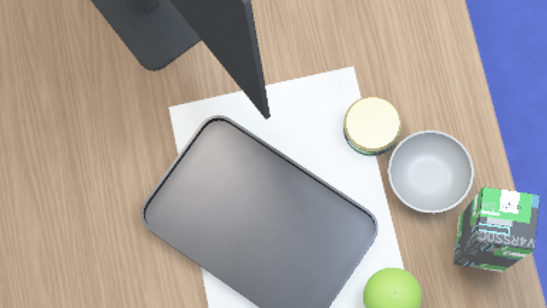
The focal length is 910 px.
what depth is the spot at [259, 203] at
[m] Digits only.
1.34

What's the camera's distance to the tray at [259, 223] (m)? Digits only.
1.34

am i right that the box at [496, 230] is further from camera than the spot at [483, 36]
Write 1 for yes and 0 for no.
0

Compute the depth of the spot at [297, 171] in camera coordinates. [m] Digits only.
1.35

Kindly provide the distance between the box at [496, 230] and the tray at [259, 223]. [m] Digits only.
0.37

Check whether the distance from the camera to the spot at [443, 49] is below 1.9 m. Write 1 for yes and 0 for no.
1

depth of the spot at [202, 170]
[m] Digits only.
1.36

